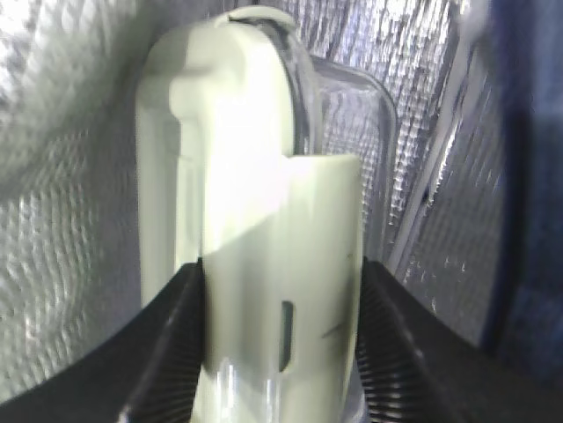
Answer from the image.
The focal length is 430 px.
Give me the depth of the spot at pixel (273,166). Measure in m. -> Around 0.090 m.
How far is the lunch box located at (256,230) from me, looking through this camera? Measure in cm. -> Around 9.2 cm.
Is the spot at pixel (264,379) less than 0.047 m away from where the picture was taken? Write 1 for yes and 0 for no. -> 0
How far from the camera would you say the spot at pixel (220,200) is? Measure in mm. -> Around 95 mm.
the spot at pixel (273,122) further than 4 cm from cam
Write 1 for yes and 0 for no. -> 1
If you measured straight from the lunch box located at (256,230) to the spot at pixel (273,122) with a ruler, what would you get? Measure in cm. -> Around 2.3 cm.
